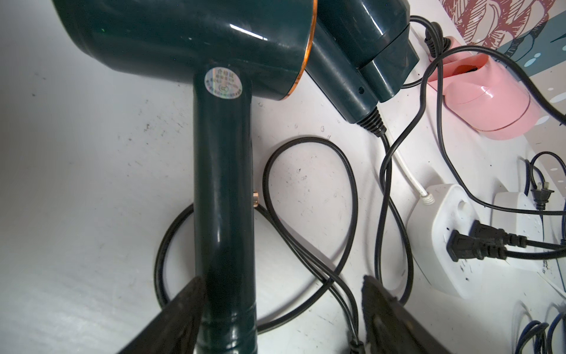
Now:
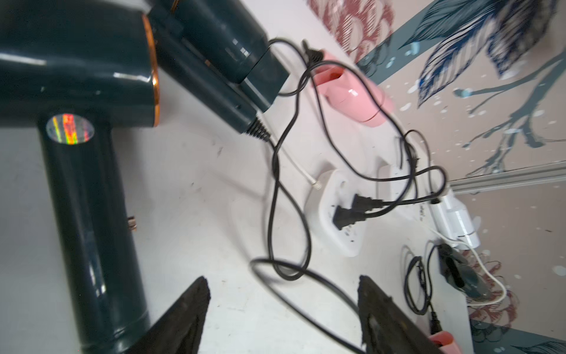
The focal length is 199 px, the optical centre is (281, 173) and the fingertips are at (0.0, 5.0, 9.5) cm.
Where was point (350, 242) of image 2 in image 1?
[465, 280]
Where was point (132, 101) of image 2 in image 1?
[282, 64]
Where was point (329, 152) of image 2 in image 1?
[438, 162]
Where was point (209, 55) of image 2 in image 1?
[333, 28]
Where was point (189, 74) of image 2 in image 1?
[314, 47]
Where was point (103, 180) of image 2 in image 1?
[241, 143]
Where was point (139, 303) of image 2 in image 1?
[251, 292]
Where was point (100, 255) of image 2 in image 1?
[229, 224]
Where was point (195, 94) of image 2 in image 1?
[313, 71]
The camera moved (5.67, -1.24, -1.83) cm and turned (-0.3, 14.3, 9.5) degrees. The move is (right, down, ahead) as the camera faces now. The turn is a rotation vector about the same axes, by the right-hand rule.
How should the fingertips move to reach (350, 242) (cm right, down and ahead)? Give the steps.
Same point in image 1: (465, 280)
Lens distortion: small
Corrected for the turn = (465, 280) rotated by (0.3, -14.3, -9.5) degrees = (400, 238)
Parallax in x = 400 - 350 = 50 px
Pixels from centre = 400 - 281 = 119 px
Depth = (focal length * move right - pixels from centre * move ahead) / parallax = (199 * 5.67 - 119 * (-1.83)) / 50 = (1128.33 - (-217.77)) / 50 = 1346.1 / 50 = 26.9 cm
Right of the camera: about 9.4 cm
Down from the camera: about 8.8 cm
From the fingertips = (right, down, depth) - fingertips = (9.4, 8.8, 26.9) - (0.0, 5.0, 9.5) = (9.4, 3.8, 17.4) cm
If I closed now, would that point be between the fingertips? no
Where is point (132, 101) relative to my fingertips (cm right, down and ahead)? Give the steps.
Same point in image 1: (282, 64)
Lens distortion: small
Corrected for the turn = (282, 64) rotated by (0.3, -14.3, -9.5) degrees = (212, 64)
Parallax in x = 212 - 132 = 80 px
Pixels from centre = 212 - 281 = -69 px
Depth = (focal length * move right - pixels from centre * move ahead) / parallax = (199 * 5.67 - (-69) * (-1.83)) / 80 = (1128.33 - 126.27) / 80 = 1002.06 / 80 = 12.5 cm
Right of the camera: about -9.4 cm
Down from the camera: about -4.2 cm
From the fingertips = (right, down, depth) - fingertips = (-9.4, -4.2, 12.5) - (0.0, 5.0, 9.5) = (-9.4, -9.2, 3.0) cm
If I closed now, would that point be between the fingertips? no
